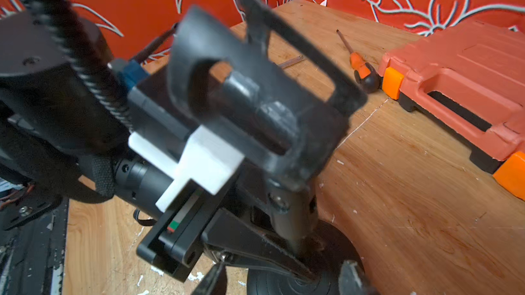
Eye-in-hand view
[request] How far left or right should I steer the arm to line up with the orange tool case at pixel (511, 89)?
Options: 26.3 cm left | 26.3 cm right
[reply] 26.3 cm right
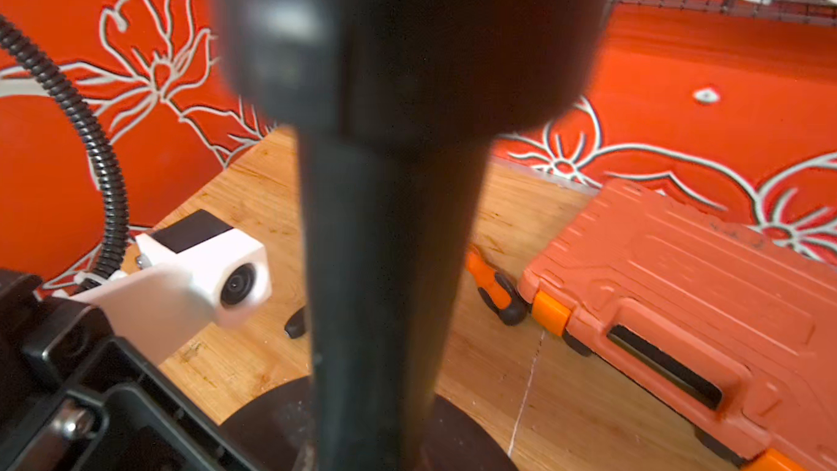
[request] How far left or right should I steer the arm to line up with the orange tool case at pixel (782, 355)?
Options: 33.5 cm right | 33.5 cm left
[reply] 33.5 cm right
